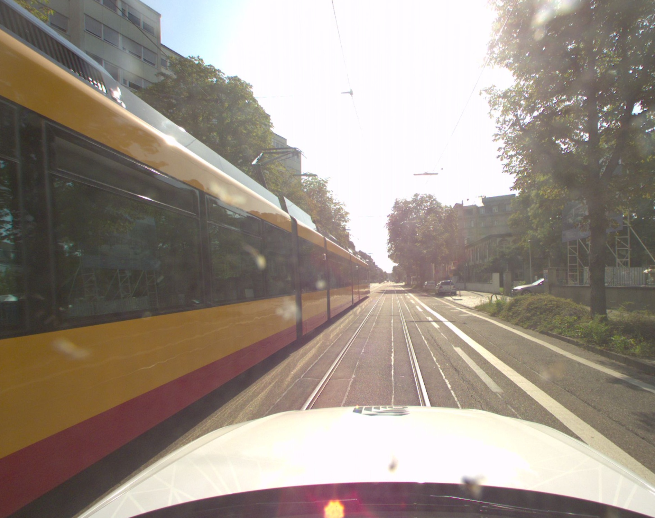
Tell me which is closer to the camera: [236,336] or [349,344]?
[236,336]

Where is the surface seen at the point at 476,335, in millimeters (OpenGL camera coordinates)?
(4109, -2060, -8645)

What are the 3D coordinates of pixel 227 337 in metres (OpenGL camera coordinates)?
(-1.24, -0.99, -4.41)

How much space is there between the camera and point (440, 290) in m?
30.3

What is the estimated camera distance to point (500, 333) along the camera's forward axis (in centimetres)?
881

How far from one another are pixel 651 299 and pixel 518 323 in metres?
5.11

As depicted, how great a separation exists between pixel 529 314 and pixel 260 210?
954cm

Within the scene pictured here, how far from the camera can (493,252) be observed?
47.7m

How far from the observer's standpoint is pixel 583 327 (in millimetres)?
7578

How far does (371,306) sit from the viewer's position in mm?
18902

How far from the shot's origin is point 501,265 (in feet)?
133

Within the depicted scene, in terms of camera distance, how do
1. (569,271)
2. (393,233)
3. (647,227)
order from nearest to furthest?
(569,271), (647,227), (393,233)

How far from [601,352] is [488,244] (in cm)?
4882

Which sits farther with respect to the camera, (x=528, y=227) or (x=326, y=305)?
(x=528, y=227)

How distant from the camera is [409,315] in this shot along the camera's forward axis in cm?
1385

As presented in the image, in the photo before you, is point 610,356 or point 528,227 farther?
point 528,227

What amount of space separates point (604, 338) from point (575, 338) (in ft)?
2.85

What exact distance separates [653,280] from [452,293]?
21281 millimetres

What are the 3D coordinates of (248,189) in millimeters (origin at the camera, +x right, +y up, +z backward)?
(-1190, 1051, -5520)

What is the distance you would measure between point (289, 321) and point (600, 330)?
22.6ft

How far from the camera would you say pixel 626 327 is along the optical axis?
21.4 feet

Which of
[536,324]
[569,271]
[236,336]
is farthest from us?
[569,271]

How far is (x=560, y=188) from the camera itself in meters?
8.53
